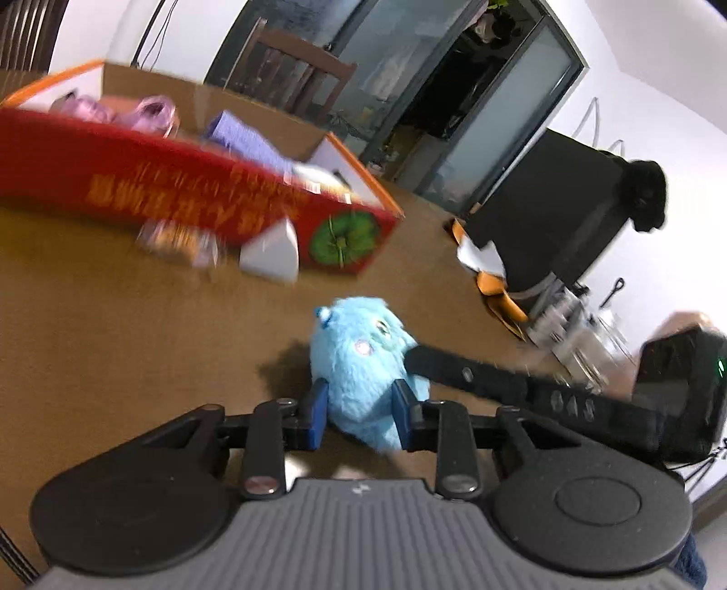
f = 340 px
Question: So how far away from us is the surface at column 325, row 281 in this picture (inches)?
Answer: 10.9 inches

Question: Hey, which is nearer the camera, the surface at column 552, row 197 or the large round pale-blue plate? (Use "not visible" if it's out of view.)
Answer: not visible

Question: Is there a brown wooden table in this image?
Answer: yes

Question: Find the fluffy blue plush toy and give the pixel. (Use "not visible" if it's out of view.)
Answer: column 364, row 363

